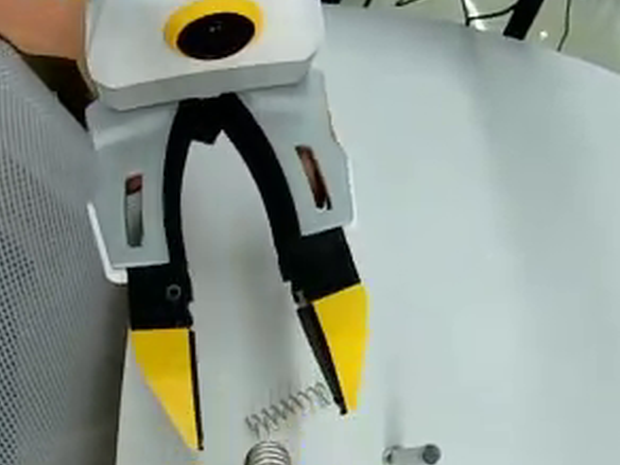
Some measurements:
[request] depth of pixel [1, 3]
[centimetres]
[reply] It's about 17.4 cm away.
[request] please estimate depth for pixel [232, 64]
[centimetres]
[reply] That's 14.0 cm.
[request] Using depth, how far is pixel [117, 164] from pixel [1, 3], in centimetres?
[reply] Roughly 13.7 cm in a straight line.
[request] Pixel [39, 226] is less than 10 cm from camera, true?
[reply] No.
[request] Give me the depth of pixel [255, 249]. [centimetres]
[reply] The depth is 31.2 cm.
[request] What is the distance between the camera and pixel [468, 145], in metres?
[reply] About 0.397 m from the camera.
